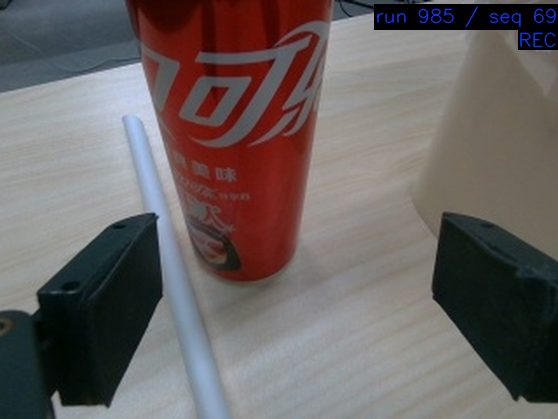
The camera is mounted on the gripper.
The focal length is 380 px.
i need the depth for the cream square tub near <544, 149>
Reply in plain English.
Roughly 134 mm.

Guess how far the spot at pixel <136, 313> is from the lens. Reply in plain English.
It's roughly 84 mm from the lens.

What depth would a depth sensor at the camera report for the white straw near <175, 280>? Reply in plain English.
It's roughly 186 mm from the lens.

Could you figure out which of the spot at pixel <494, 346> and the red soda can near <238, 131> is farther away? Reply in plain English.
The red soda can near <238, 131> is farther.

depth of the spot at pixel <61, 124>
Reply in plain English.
257 mm or so.

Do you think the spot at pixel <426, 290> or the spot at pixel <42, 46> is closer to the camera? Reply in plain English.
Should be the spot at pixel <426, 290>.

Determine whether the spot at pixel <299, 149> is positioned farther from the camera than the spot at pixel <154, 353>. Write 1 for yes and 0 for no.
0

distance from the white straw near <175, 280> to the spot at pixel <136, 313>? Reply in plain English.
Looks like 104 mm.

